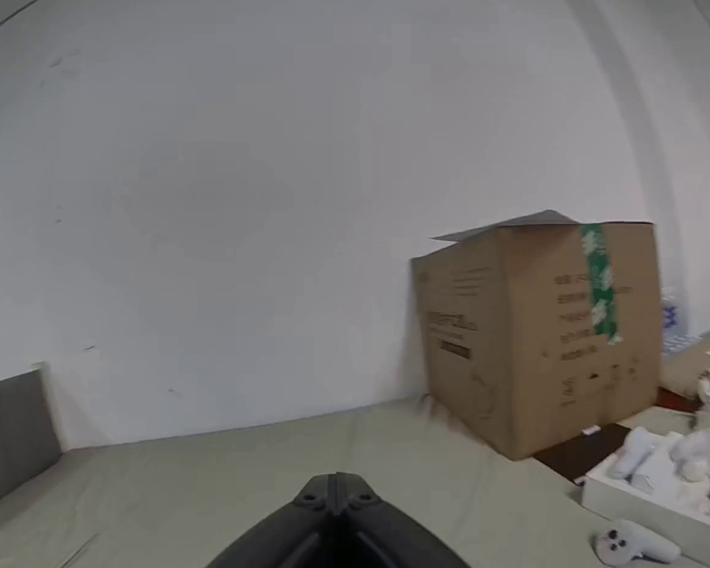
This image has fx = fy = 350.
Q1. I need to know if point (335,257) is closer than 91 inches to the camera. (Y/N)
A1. Y.

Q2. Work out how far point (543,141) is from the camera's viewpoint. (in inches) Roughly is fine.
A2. 53 inches.

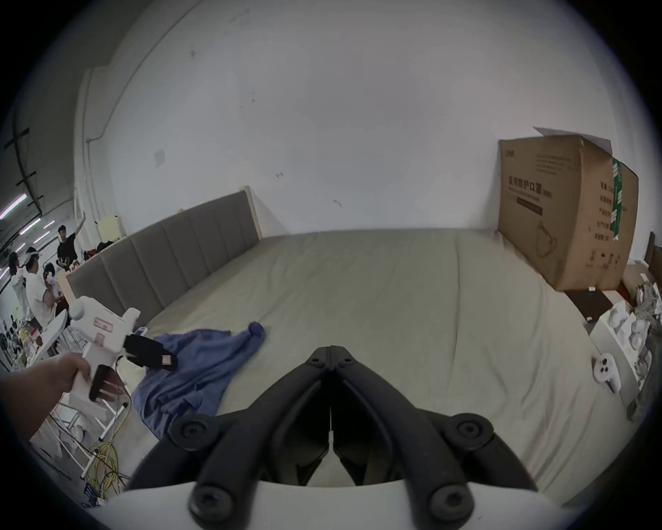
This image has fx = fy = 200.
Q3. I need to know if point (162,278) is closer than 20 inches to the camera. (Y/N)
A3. N.

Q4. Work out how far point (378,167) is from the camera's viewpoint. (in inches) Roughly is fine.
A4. 37 inches.

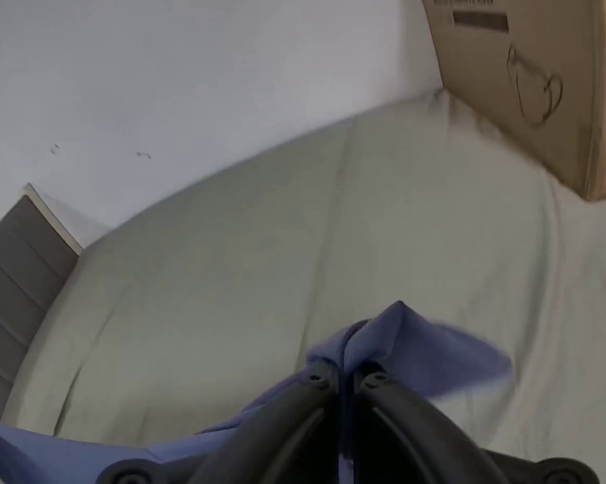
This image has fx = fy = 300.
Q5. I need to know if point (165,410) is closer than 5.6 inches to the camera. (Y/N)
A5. N.

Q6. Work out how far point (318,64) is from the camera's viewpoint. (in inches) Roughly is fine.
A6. 28 inches.

